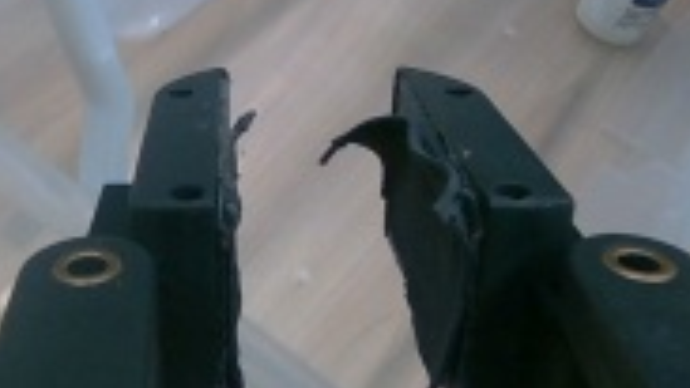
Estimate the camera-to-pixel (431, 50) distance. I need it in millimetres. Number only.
349

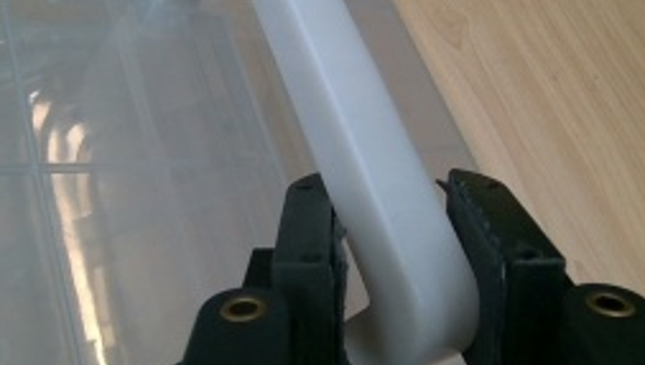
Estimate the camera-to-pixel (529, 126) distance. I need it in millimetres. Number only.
379

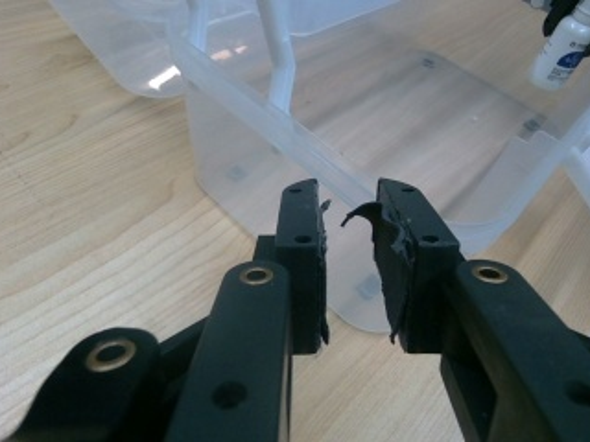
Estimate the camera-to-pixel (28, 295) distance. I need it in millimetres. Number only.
213

